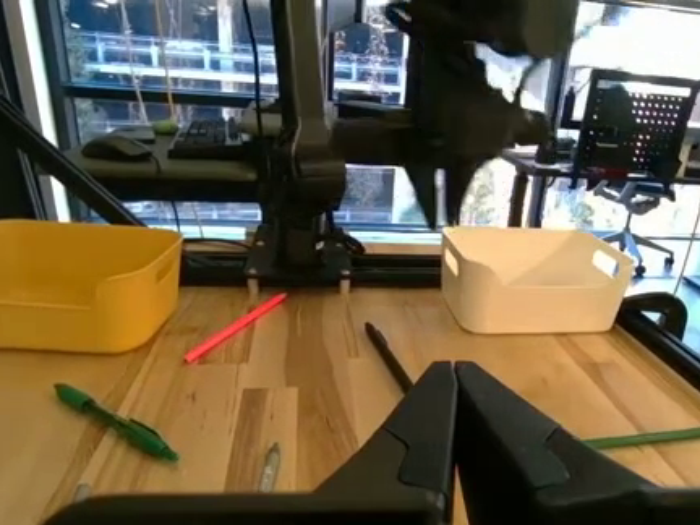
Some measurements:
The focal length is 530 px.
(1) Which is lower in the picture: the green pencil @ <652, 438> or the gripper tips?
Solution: the green pencil @ <652, 438>
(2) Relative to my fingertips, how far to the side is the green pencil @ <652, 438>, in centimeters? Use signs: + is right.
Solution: 17.7
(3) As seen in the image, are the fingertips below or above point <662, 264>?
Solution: below
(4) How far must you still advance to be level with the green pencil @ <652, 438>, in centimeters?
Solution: 24.3
